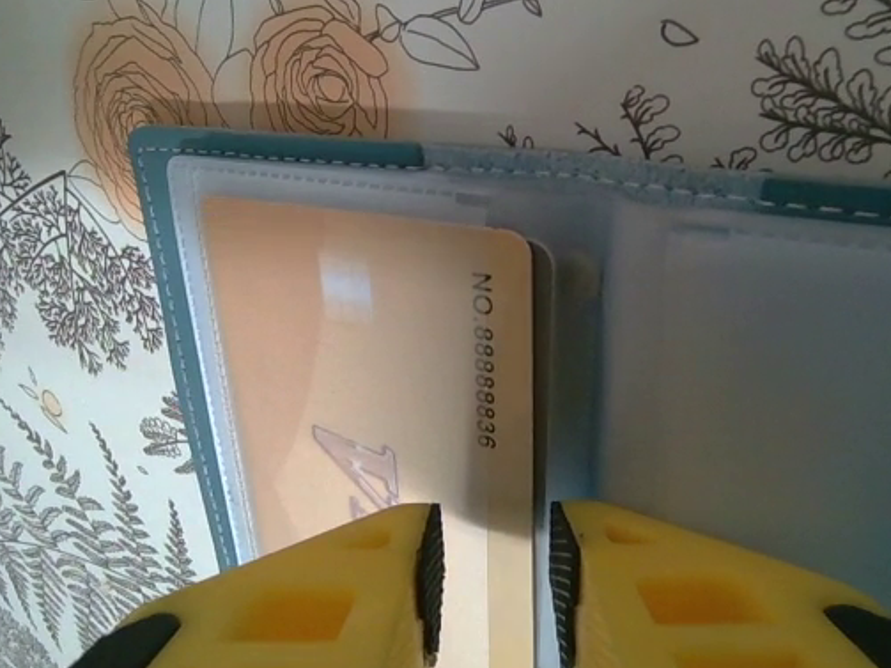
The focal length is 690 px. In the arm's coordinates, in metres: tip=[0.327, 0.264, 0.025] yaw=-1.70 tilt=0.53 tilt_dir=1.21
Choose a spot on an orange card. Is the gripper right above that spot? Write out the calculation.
Orange card: pixel (362, 394)
Where the gripper would land: (503, 524)
Error right in the image ≈ -0.023 m
Error up in the image ≈ 0.015 m
Image right, in the arm's axes = (cos(yaw), sin(yaw)) = (cos(-1.70), sin(-1.70)) = (-0.129, -0.992)
Image up, in the arm's axes = (-sin(yaw), cos(yaw)) = (0.992, -0.129)
Move = error right × image right + error up × image up = -0.023 × (-0.129, -0.992) + 0.015 × (0.992, -0.129) = (0.018, 0.021) m
Goal = tip + move = (0.327, 0.264) + (0.018, 0.021) = (0.345, 0.285) m
Distance to move = √(0.018² + 0.021²) = 0.028 m
Lined up (within 0.02 m)? 0.028 ≥ 0.02, so no
